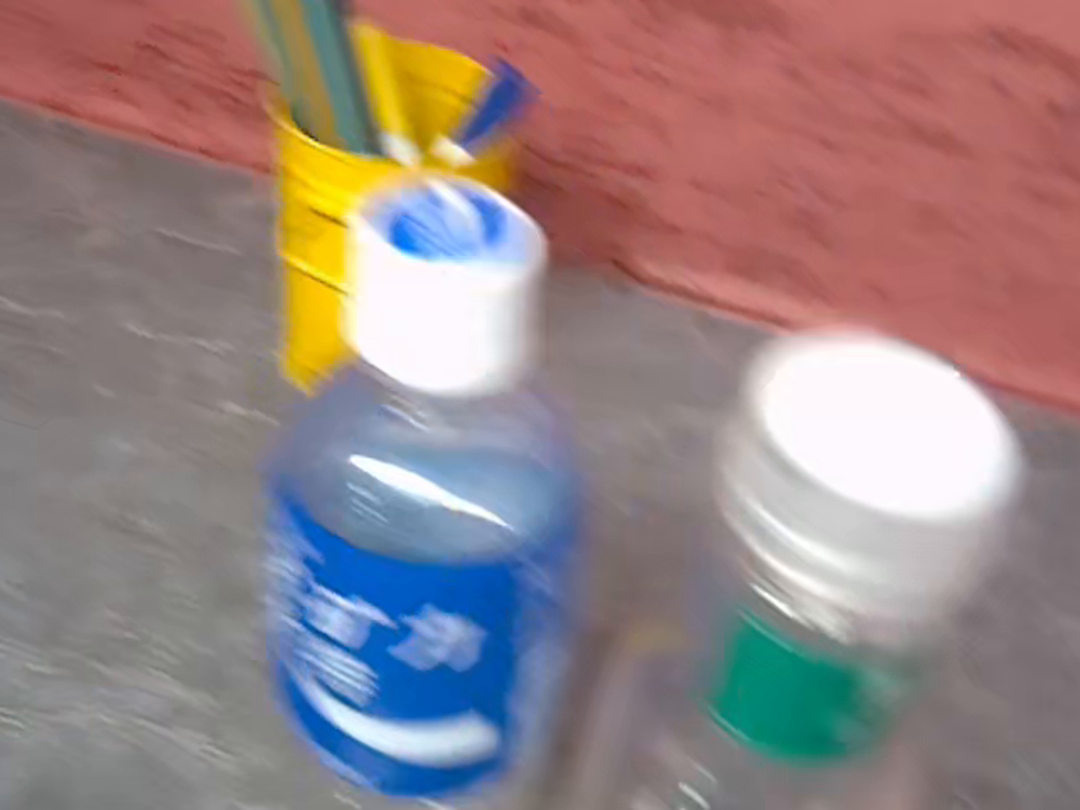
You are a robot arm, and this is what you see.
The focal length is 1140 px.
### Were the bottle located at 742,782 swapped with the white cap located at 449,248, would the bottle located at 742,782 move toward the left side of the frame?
yes

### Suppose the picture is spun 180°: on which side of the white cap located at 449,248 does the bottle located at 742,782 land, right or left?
left

